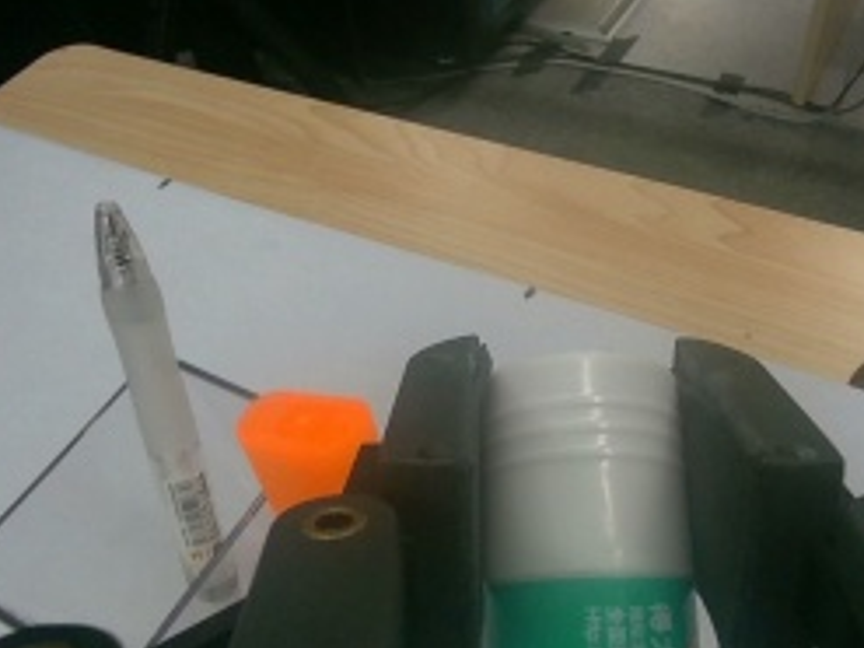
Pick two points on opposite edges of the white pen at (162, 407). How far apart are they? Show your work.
True size ≈ 8.5 cm
Endpoints: (103, 203), (208, 563)
Apparent size = √((208 − 103)² + (563 − 203)²) = 375 px
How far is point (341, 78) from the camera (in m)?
1.475
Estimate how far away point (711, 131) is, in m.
1.429
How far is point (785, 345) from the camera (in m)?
0.312
